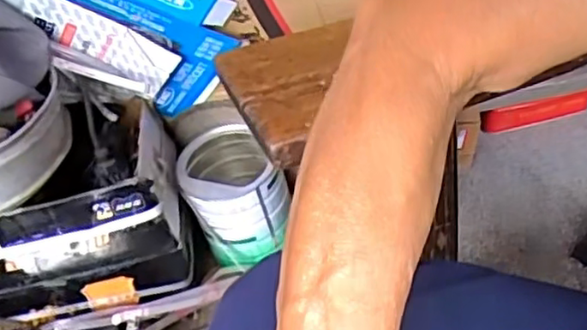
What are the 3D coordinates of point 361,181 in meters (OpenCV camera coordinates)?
(0.025, 0.006, 0.233)

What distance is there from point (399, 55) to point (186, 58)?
1.765ft

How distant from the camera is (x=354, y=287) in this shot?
0.227 m

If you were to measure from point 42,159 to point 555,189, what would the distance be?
724 millimetres

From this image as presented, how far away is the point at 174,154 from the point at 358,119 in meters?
0.652

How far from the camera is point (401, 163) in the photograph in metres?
0.235

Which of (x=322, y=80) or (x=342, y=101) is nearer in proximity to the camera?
(x=342, y=101)

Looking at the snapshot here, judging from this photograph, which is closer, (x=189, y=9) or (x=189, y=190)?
(x=189, y=9)

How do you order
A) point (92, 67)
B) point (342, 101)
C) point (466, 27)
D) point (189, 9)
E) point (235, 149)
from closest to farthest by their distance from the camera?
point (466, 27) → point (342, 101) → point (189, 9) → point (92, 67) → point (235, 149)

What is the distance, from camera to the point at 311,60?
21.50 inches

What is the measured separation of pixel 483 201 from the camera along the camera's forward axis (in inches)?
37.75

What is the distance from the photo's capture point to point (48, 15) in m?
0.705

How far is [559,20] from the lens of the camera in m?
0.211

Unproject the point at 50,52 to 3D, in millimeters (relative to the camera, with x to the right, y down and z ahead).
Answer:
(-255, -120, 723)

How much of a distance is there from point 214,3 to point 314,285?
500mm

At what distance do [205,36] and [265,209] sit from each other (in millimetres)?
230

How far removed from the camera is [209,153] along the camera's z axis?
0.877 meters

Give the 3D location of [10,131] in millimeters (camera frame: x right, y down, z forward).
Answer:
(-267, -33, 658)

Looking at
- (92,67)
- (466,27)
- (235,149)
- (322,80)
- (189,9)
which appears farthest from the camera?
(235,149)

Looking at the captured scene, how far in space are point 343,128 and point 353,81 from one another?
0.022 m

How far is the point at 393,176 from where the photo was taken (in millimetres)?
233

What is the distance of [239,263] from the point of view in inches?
34.10

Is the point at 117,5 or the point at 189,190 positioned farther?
the point at 189,190
